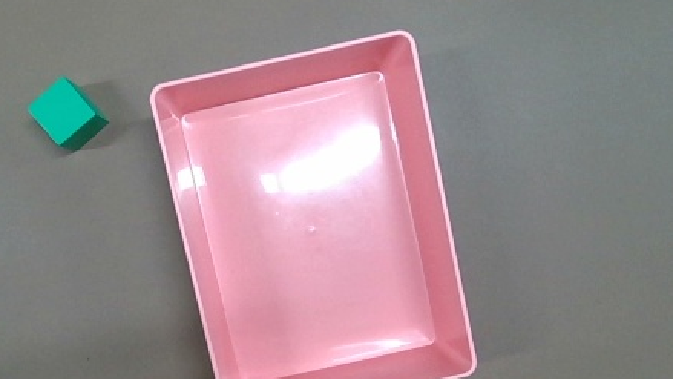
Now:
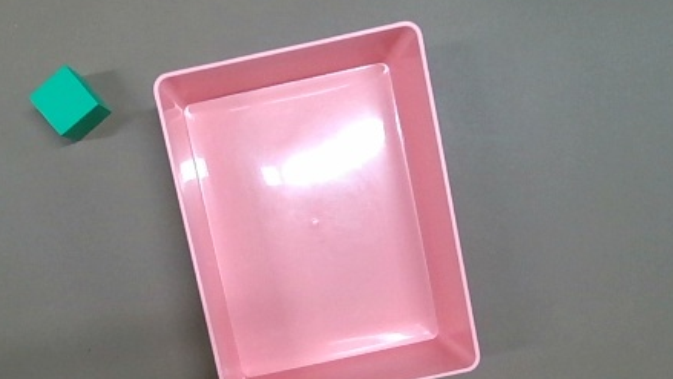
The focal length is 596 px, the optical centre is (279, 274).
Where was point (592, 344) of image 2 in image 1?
[589, 348]
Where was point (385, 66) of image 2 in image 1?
[380, 74]
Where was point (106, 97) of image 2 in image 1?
[104, 107]
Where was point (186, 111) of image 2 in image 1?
[183, 120]
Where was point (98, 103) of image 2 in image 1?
[96, 113]
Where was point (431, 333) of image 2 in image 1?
[428, 339]
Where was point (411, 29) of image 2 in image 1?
[404, 38]
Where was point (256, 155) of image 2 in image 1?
[254, 163]
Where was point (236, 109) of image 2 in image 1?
[233, 118]
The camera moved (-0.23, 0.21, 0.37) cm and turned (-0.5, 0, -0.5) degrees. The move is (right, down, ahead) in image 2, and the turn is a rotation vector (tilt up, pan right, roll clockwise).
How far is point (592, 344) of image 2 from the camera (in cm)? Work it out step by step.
In image 1: (589, 348)
Lens distortion: small
Corrected for the turn = (589, 348) rotated by (0.5, 0, 0.5) degrees = (588, 345)
Parallax in x = 588 − 592 = -4 px, too small to triangulate
Depth ≈ 64.6 cm
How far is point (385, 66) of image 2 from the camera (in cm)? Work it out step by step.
In image 1: (380, 74)
Lens distortion: small
Corrected for the turn = (380, 74) rotated by (0.5, 0, 0.5) degrees = (382, 69)
Parallax in x = 382 − 385 = -3 px, too small to triangulate
Depth ≈ 60.7 cm
